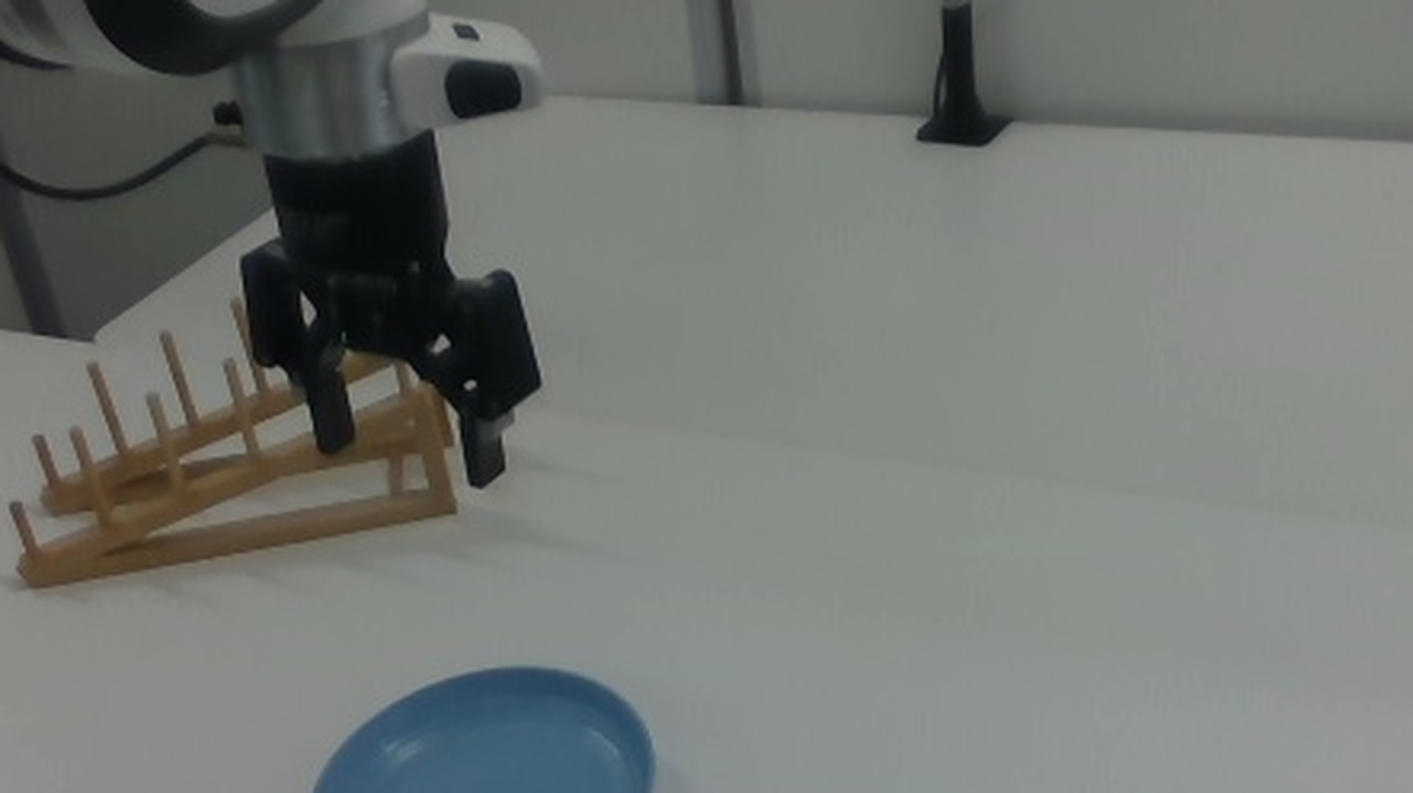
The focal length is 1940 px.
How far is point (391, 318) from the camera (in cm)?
86.5
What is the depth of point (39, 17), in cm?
71.5
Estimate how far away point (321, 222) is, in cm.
83.1
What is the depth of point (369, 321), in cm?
87.0
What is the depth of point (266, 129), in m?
0.810
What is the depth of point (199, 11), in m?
0.706
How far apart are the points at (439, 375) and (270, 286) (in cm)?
10.3
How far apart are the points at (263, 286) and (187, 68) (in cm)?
18.9
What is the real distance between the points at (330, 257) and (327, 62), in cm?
8.9
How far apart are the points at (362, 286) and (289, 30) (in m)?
0.131
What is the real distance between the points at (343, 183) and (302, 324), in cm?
13.1
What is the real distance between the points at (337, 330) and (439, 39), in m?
0.150
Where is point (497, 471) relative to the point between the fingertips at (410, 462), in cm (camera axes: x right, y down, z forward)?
4.5, 0.6, -3.5
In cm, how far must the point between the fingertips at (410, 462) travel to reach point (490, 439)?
6.2
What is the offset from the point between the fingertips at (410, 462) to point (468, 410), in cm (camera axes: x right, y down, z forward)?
3.4, -2.1, -5.6
